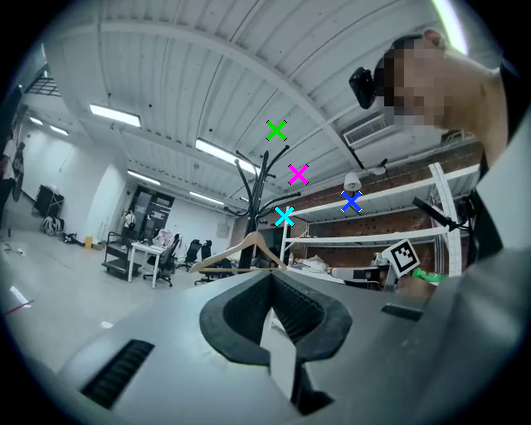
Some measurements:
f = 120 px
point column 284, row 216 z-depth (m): 3.21
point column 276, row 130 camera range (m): 1.72
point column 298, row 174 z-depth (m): 2.69
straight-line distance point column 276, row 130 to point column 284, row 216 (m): 2.06
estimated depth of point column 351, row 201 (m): 1.27
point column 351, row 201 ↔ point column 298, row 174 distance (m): 1.61
